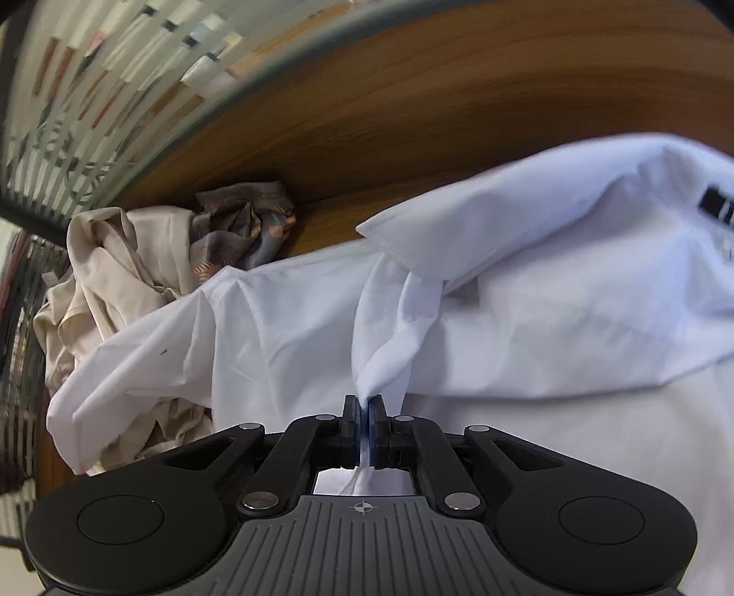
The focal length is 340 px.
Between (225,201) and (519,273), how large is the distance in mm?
268

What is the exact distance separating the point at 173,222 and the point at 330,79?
219 millimetres

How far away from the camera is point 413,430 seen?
0.308 ft

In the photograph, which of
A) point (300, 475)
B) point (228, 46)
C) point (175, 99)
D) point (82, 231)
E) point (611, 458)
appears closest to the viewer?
point (300, 475)

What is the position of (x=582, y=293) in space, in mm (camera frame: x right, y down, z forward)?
(103, -12, 134)

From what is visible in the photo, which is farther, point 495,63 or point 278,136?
point 278,136

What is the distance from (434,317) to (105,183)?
1.445 ft

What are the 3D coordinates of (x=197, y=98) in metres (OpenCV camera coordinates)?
(-0.129, -0.176, 0.207)

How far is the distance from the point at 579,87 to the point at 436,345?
0.188 meters

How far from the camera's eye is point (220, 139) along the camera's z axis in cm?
24.6

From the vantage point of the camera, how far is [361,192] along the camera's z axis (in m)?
0.294

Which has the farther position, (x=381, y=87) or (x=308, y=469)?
(x=381, y=87)

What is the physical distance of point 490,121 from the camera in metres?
0.194

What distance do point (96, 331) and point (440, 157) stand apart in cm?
43.1

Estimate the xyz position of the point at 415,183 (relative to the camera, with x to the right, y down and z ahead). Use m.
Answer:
(0.046, -0.113, 0.266)

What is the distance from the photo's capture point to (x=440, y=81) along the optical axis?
0.172 meters

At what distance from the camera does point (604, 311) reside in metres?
0.131

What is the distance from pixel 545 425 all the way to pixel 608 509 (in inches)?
4.98

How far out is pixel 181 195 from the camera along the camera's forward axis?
1.083ft

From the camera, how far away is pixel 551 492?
56 mm

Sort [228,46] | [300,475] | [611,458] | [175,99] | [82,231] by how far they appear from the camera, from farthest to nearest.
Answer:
[82,231], [175,99], [228,46], [611,458], [300,475]

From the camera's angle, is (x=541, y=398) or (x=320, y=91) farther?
(x=320, y=91)

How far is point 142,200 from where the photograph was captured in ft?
1.126
